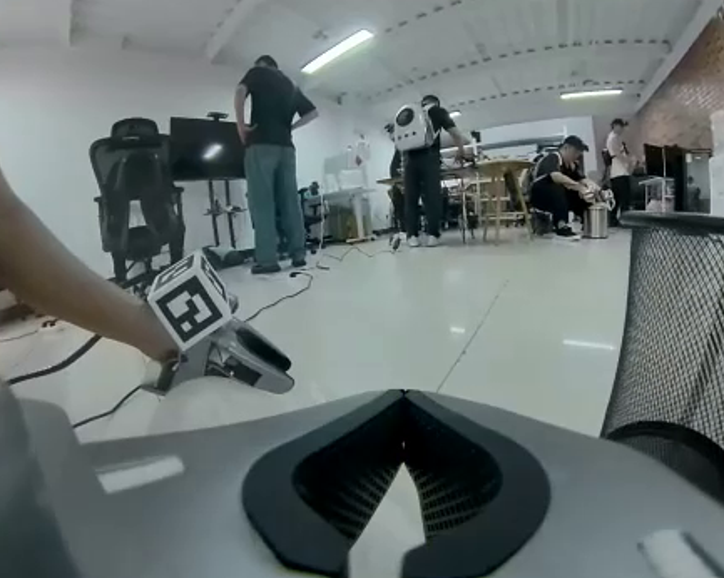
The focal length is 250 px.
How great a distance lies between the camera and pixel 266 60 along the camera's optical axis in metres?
1.576

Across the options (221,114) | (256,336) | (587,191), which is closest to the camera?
(256,336)

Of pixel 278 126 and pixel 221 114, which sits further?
pixel 221 114

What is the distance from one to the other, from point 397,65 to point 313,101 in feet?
5.117

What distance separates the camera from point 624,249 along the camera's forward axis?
1129 mm

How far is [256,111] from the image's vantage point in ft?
5.318

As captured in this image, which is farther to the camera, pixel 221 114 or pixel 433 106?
pixel 221 114

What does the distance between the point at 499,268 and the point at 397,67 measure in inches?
166.46

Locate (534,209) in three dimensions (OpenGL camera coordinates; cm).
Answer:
(195.3, 91.1, -238.9)

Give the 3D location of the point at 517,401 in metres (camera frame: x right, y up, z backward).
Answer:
(0.224, -0.173, -0.315)

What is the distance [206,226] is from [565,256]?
3.489 metres

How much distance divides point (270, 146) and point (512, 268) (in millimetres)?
1822

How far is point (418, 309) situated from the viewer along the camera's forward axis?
2.477 ft

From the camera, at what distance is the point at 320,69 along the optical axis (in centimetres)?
326.6

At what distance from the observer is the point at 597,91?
245.2cm

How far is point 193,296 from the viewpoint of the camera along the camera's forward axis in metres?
0.254

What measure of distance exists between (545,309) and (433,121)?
76.93 inches

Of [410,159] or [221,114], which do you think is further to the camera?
[221,114]

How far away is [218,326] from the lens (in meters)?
0.268

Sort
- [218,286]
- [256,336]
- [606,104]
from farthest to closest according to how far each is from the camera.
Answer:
[606,104], [256,336], [218,286]

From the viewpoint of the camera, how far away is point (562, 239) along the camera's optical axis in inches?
71.16

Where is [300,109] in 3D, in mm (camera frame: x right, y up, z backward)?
(-564, 1470, -1829)

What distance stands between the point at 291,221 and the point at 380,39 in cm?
308.9
